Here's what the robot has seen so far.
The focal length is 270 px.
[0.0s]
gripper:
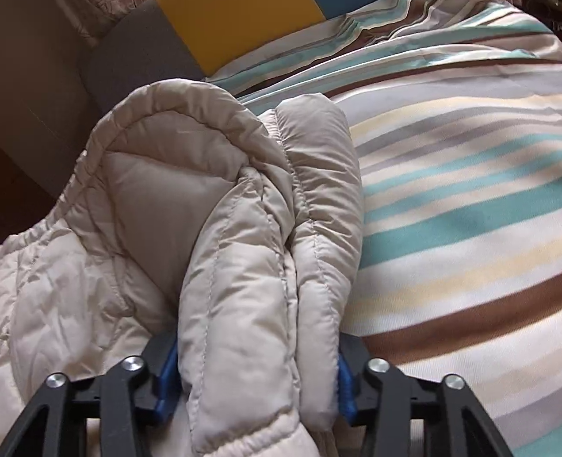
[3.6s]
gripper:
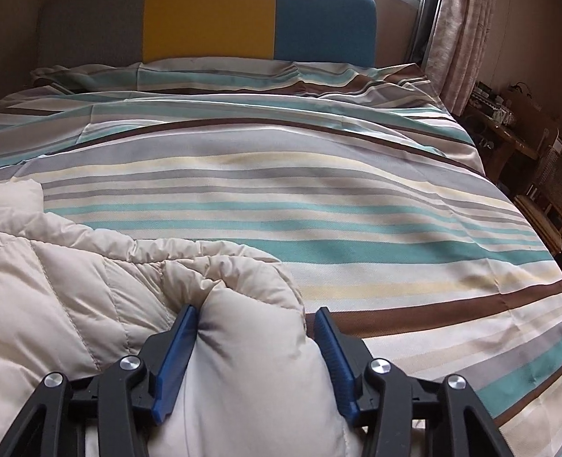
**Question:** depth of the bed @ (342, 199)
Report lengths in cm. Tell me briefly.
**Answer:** Depth: 20.0 cm.

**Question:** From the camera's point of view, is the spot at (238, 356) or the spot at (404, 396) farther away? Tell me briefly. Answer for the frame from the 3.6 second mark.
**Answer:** That's the spot at (238, 356).

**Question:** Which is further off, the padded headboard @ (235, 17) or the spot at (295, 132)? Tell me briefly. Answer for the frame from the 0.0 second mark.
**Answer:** That's the padded headboard @ (235, 17).

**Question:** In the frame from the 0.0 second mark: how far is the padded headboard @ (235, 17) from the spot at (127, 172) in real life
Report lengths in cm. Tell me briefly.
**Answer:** Approximately 77.3 cm.

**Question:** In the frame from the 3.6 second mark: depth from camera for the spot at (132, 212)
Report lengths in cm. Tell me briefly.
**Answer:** I'd estimate 16.2 cm.

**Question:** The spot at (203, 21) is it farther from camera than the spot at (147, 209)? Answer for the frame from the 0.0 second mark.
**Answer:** yes

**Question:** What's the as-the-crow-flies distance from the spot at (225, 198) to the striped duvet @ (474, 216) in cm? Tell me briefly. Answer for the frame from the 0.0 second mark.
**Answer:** About 12.1 cm apart.

